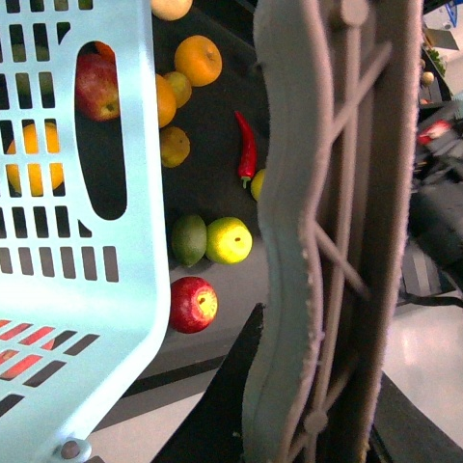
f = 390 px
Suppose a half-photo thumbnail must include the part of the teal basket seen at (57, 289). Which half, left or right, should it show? left
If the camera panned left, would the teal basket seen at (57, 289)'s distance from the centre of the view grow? no
